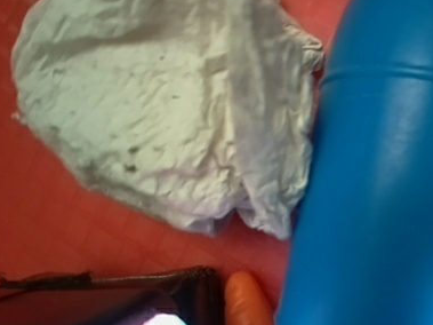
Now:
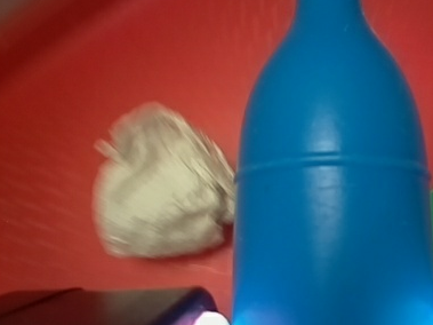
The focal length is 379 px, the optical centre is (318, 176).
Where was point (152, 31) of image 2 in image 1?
out of view
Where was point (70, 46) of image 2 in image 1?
out of view
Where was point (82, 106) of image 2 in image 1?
out of view
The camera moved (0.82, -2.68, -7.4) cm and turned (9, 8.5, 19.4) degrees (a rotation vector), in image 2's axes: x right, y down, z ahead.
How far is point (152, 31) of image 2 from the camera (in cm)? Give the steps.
Same point in image 1: out of view, so can't triangulate
Depth by eye: about 19.5 cm
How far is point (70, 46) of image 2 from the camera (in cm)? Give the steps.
Same point in image 1: out of view, so can't triangulate
Depth by eye: about 19.3 cm
